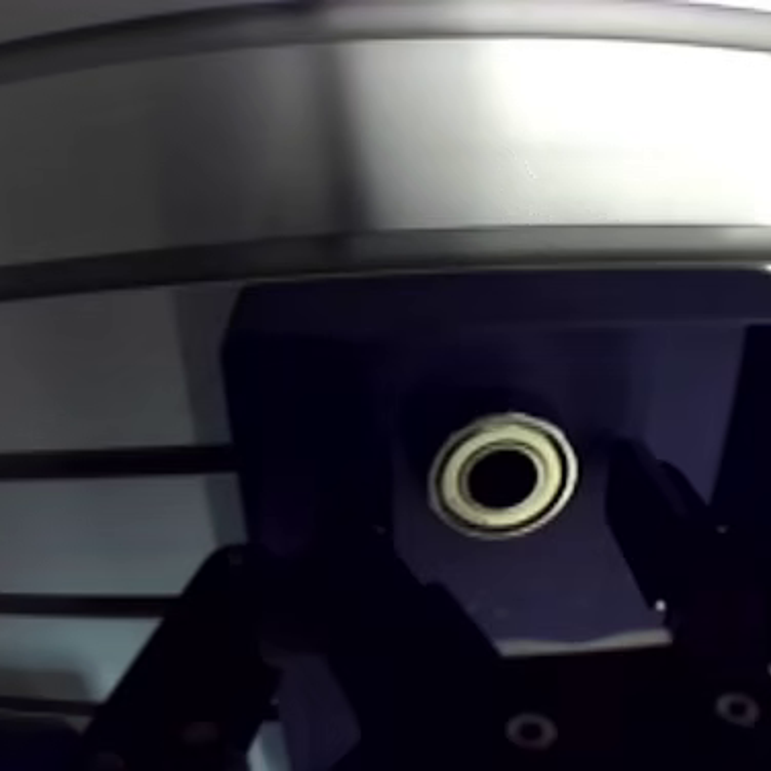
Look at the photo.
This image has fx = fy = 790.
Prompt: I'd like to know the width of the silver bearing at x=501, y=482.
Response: roughly 34 millimeters

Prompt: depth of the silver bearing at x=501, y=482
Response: roughly 180 millimeters

